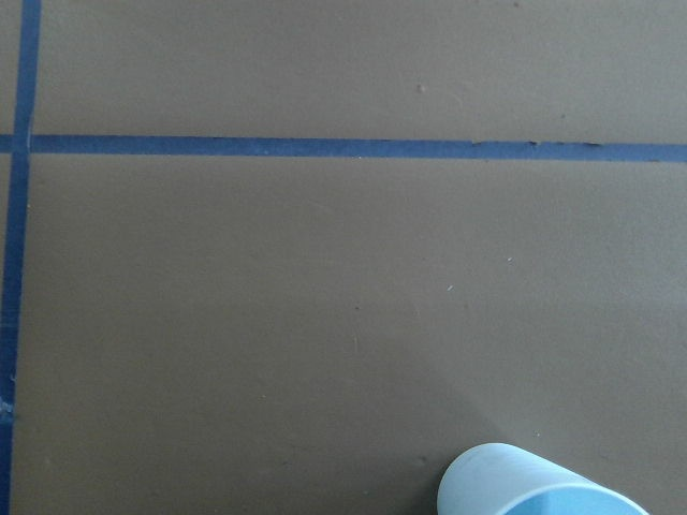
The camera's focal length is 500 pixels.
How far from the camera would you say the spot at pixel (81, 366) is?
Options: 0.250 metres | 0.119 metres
0.250 metres
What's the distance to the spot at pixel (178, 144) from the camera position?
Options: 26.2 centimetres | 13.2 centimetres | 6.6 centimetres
26.2 centimetres
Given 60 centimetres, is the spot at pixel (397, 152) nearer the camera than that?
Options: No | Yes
Yes
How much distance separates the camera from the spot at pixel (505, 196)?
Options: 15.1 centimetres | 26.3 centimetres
26.3 centimetres
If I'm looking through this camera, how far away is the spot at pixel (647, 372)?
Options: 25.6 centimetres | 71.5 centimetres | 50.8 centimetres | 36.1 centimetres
25.6 centimetres
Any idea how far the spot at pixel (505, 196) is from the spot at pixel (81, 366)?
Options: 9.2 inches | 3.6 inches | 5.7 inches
9.2 inches
